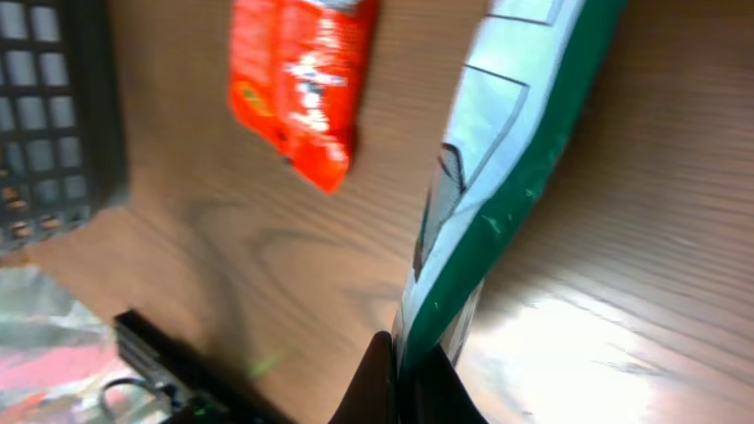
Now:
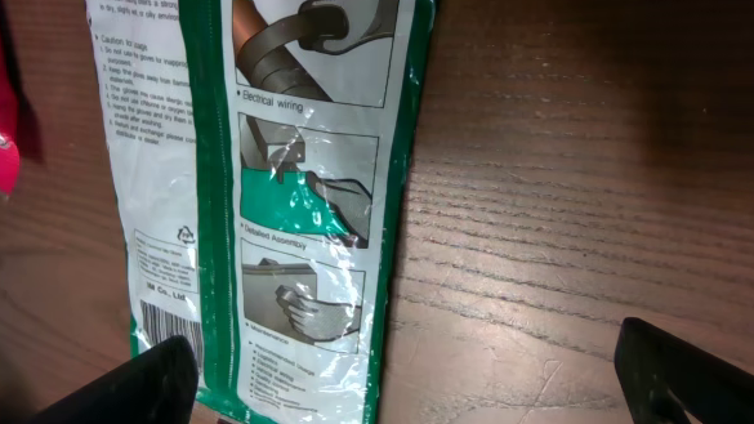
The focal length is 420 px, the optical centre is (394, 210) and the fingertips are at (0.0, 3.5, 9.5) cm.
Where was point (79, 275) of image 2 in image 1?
[341, 264]
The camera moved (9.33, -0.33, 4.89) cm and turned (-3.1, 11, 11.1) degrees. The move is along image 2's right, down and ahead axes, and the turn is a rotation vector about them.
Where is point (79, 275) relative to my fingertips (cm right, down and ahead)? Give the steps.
In image 1: (341, 264)
Lens distortion: small
Corrected for the turn = (341, 264) rotated by (3.1, -11, -11.1) degrees = (267, 260)
Disparity in x = 267 - 79 = 188 px
Pixels from centre = 267 - 394 = -127 px
Depth = (focal length * move right - pixels from centre * move ahead) / disparity = (420 * 9.33 - (-127) * 4.89) / 188 = (3918.6 - (-621.03)) / 188 = 4539.63 / 188 = 24.1 cm
Right of the camera ~ -18.3 cm
Down from the camera ~ 3.7 cm
Offset = (right, down, depth) - fingertips = (-18.3, 3.7, 24.1) - (0.0, 3.5, 9.5) = (-18.3, 0.2, 14.6) cm
Would the fingertips close on that exact spot? no
